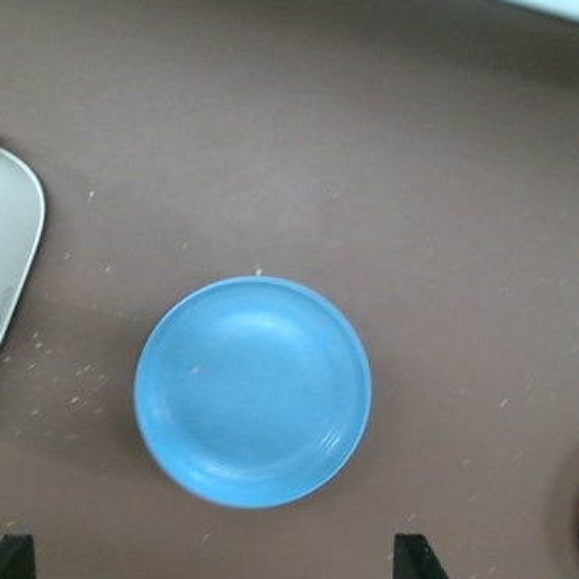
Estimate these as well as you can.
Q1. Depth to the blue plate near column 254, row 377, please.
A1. around 52.9 cm

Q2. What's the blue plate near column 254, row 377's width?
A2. around 19.8 cm

